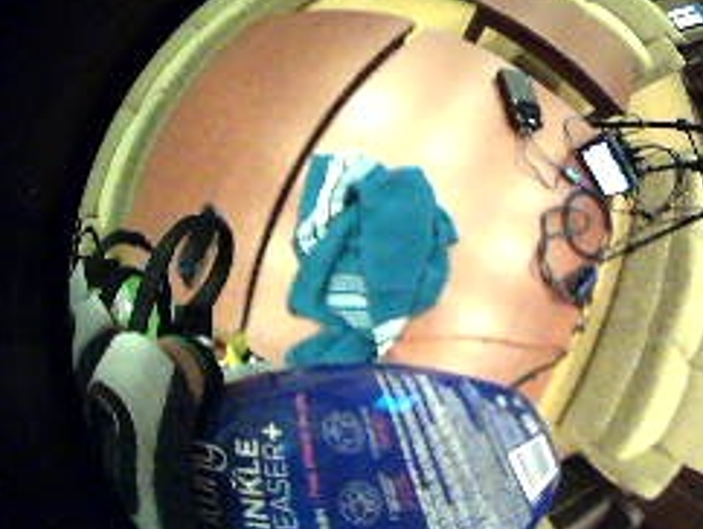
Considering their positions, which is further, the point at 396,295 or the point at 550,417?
the point at 550,417

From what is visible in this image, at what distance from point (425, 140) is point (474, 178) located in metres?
0.109

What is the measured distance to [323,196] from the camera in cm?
34.1

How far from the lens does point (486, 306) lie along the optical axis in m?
0.329

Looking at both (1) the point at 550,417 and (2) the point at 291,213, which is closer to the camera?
(2) the point at 291,213

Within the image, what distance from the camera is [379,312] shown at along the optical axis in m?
0.311

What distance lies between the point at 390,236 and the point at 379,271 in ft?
0.165

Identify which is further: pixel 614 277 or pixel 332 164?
pixel 614 277

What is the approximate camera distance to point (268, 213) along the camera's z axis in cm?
39.3

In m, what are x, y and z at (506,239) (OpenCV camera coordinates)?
(0.265, -0.051, 0.320)

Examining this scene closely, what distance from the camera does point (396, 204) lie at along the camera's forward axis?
288mm

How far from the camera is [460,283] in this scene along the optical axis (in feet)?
1.106

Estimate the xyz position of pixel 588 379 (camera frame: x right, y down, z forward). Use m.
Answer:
(1.101, 0.551, 0.544)

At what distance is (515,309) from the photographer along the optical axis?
31.8 cm

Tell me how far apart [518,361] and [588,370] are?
90.4cm

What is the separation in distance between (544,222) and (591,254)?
15.1 centimetres

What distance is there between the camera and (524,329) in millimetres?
314

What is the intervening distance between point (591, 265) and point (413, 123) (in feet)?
1.502

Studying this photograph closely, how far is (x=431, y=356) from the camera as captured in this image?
0.346 meters

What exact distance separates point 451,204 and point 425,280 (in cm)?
14.2

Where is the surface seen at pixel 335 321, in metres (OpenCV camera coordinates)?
(-0.028, 0.089, 0.350)
